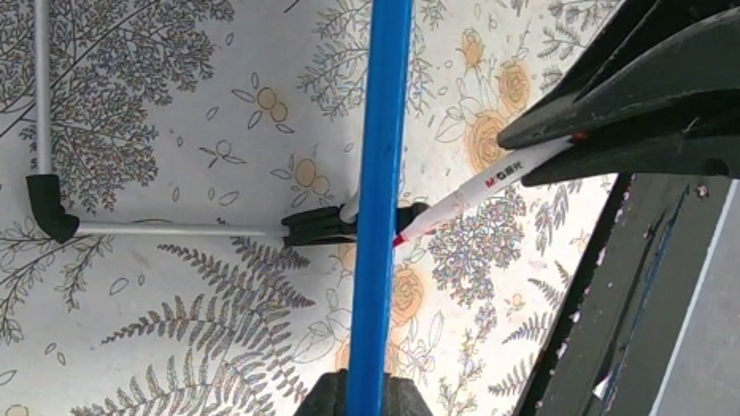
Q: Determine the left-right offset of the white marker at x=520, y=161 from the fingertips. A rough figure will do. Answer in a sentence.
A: Compared with the fingertips, the white marker at x=520, y=161 sits off to the side by 54 millimeters right.
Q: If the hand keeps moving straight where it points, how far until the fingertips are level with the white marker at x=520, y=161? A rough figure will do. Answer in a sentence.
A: The approach depth from the fingertips to the white marker at x=520, y=161 is about 125 millimeters.
